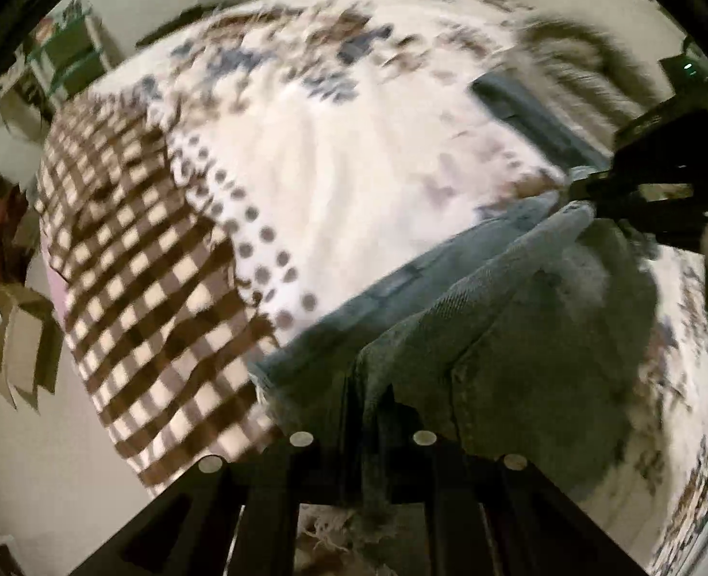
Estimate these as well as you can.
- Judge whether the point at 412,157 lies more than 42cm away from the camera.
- No
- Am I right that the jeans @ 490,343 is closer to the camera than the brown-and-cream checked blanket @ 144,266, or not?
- Yes
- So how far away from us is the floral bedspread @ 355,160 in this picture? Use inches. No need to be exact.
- 10in
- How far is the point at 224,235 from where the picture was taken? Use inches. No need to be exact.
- 8in
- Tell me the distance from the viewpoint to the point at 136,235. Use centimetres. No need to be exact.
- 20cm
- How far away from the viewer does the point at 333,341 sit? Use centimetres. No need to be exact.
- 16cm
